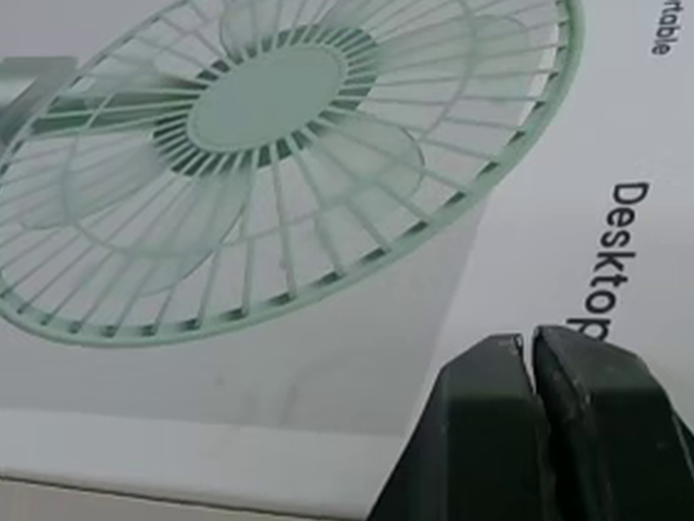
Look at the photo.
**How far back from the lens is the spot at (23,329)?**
14.9 centimeters

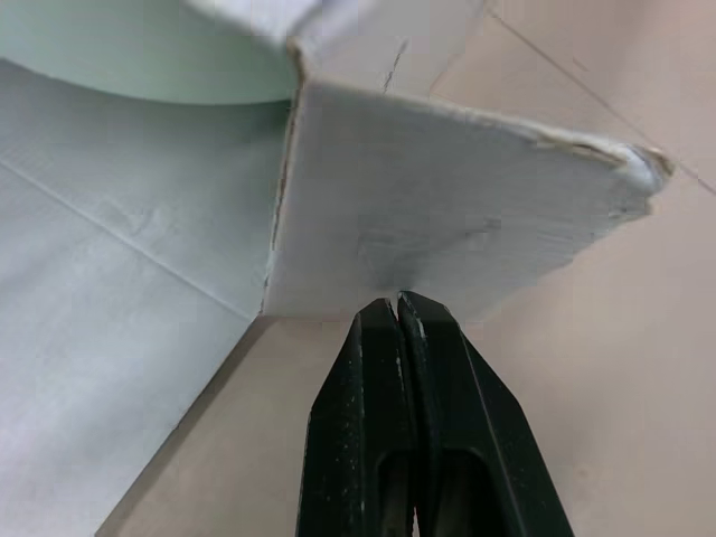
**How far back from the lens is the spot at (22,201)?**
10.9 centimeters

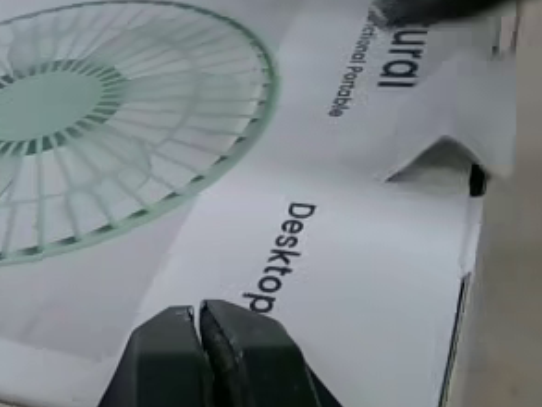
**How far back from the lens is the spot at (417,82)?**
15.9 centimeters

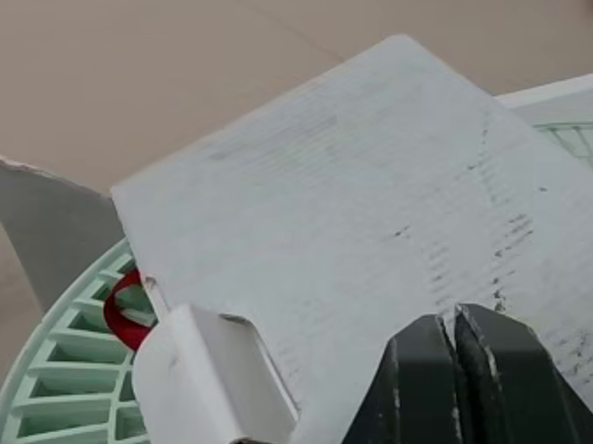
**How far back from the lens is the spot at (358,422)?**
7.2 centimeters

